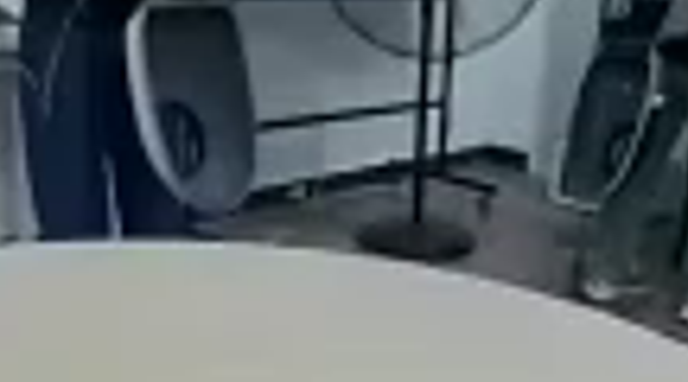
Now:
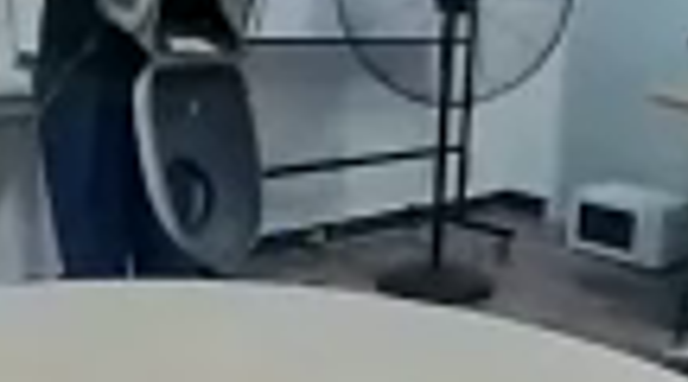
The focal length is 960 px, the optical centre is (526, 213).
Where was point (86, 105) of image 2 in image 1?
[77, 50]
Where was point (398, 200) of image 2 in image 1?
[378, 155]
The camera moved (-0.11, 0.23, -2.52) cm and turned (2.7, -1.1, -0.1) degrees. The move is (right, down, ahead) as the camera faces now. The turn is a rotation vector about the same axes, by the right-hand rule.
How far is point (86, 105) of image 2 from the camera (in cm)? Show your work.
In image 1: (77, 50)
Lens distortion: too large to triangulate
Depth ~ 192.6 cm
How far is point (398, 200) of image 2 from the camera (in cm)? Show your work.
In image 1: (378, 155)
Lens distortion: small
Without the rotation = (378, 155) rotated by (-2.7, 1.1, 0.1) degrees = (397, 200)
Shift in x = 397 - 398 = -1 px, too small to triangulate
Depth ~ 380.9 cm
